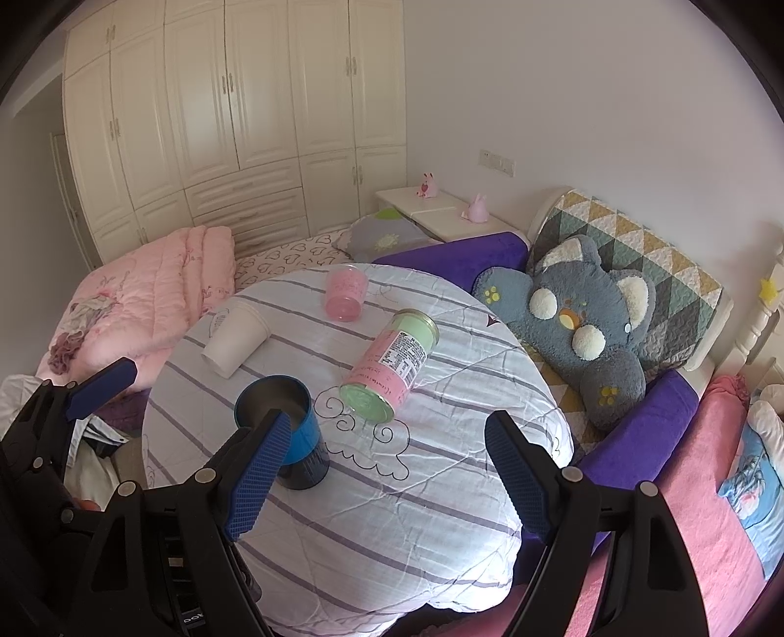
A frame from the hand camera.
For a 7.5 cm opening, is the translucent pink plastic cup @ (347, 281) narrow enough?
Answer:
yes
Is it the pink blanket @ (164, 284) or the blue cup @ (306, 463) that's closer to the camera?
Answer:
the blue cup
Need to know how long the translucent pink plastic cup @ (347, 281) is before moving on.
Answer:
roughly 8.5 cm
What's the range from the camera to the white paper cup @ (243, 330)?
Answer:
roughly 37.6 cm
